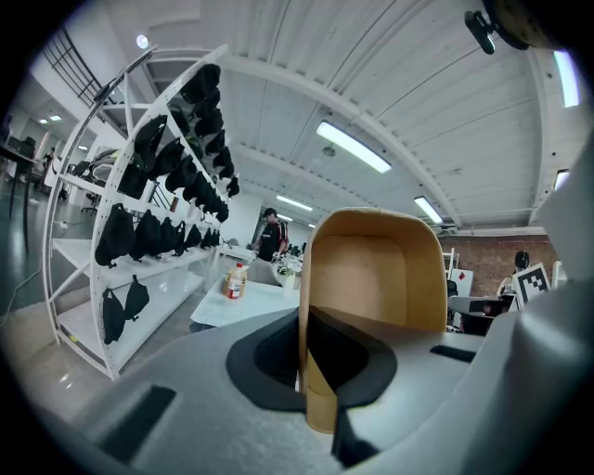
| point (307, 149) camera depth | 240.4 centimeters |
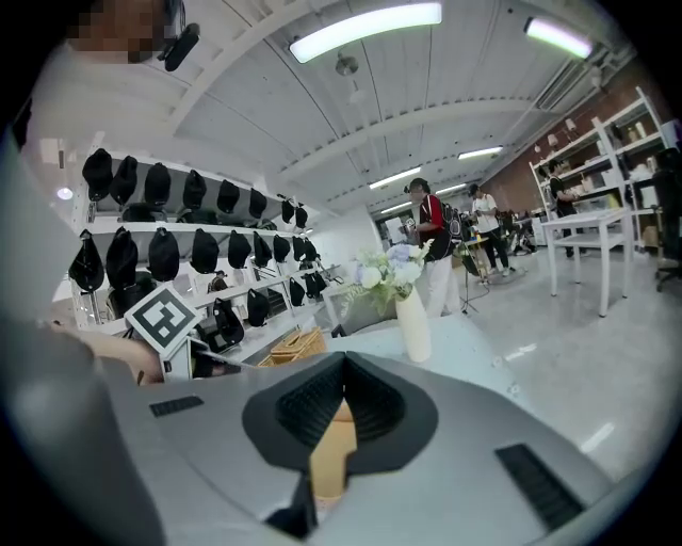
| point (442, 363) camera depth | 32.0 centimeters |
